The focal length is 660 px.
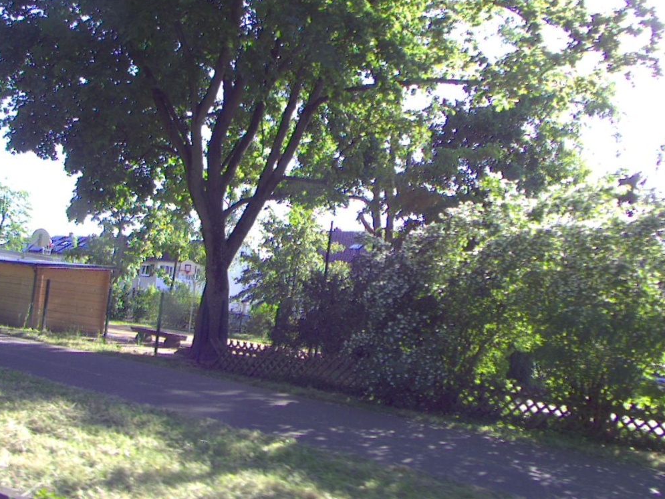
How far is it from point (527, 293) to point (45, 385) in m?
7.64

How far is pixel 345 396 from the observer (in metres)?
12.1

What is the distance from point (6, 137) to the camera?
1494 cm

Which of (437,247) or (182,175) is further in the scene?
(182,175)

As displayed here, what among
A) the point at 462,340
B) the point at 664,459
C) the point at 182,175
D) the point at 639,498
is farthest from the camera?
the point at 182,175

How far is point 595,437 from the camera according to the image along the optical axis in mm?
11155

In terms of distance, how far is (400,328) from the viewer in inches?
447

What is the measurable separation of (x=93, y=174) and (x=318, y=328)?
295 inches

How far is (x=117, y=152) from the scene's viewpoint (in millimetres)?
18292

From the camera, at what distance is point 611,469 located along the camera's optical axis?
8.67m

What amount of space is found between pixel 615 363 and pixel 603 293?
5.72ft

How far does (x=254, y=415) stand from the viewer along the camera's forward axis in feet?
29.1

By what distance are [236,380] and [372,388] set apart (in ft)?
8.90

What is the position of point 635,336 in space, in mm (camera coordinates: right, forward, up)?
(4440, 10417, -1277)

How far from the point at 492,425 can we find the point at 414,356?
178cm

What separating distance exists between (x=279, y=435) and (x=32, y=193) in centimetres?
7794

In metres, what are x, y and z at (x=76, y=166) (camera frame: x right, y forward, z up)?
(-6.67, 16.74, 2.11)

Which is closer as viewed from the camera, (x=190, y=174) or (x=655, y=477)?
(x=655, y=477)

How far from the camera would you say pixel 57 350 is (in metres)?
13.6

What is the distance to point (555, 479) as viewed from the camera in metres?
7.45

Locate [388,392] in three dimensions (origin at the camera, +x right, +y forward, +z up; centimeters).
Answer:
(100, 1206, -252)

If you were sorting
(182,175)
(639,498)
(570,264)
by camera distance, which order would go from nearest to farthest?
(639,498), (570,264), (182,175)

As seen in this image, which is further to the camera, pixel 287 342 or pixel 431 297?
pixel 287 342
